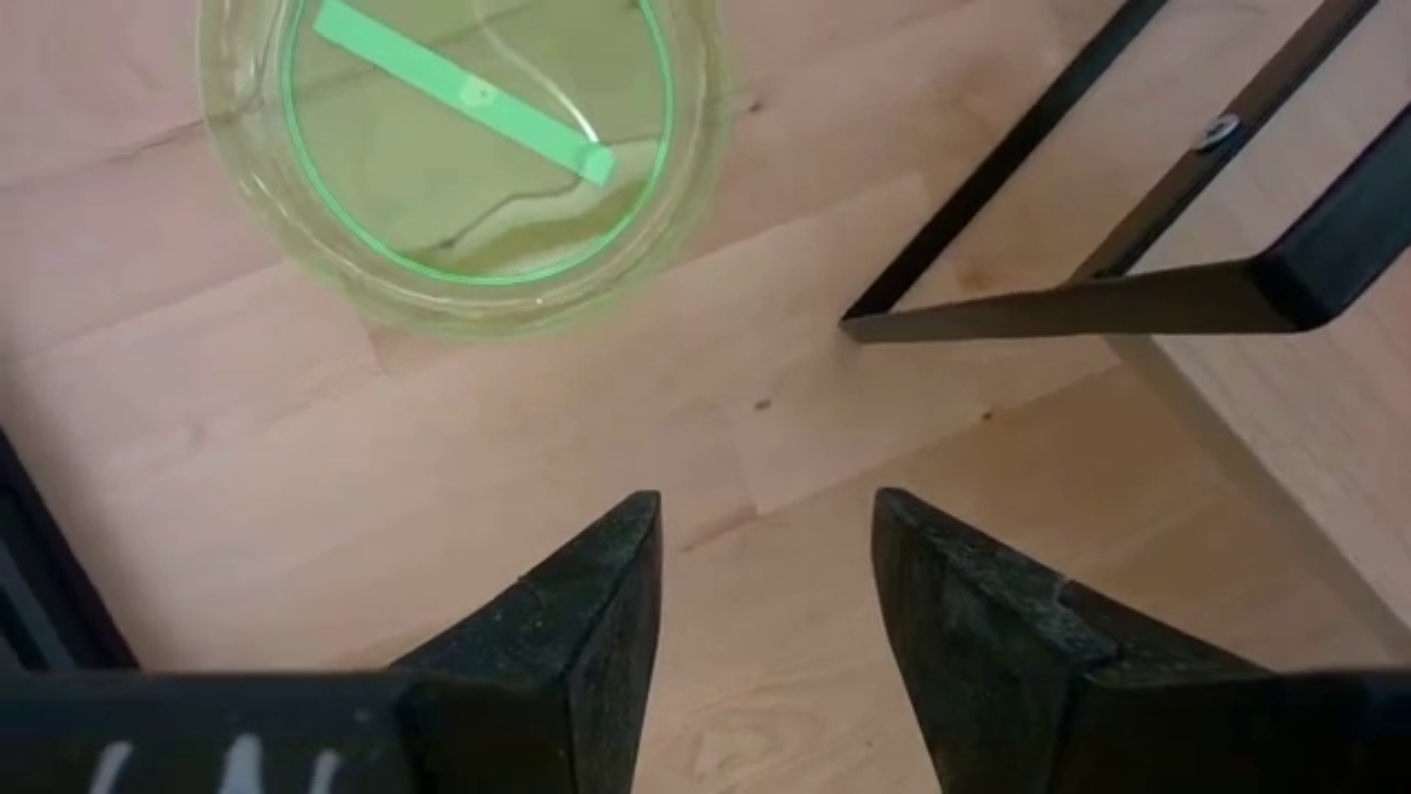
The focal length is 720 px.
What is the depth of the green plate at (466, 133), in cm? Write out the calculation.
Real size ≈ 15.1 cm
Edge pixels: (232, 167), (708, 167)
Size in pixels = 708 − 232 = 476 px
Depth = focal length × real size ÷ size in pixels = 720 × 15.1 ÷ 476 = 22.8 cm
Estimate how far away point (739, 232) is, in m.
0.246
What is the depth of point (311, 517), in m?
0.238
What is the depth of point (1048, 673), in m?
0.062
